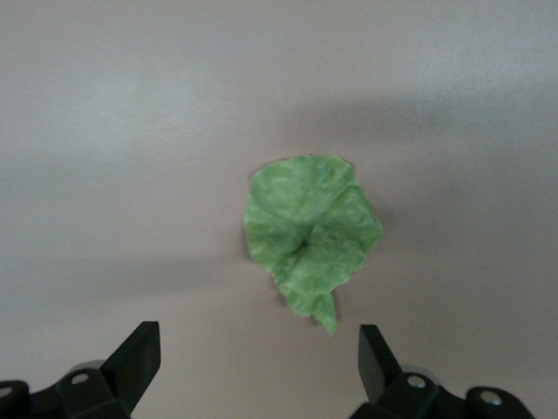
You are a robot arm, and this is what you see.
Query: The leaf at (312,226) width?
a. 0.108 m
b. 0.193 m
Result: a
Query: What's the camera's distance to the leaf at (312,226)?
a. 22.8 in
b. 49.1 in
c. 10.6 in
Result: c
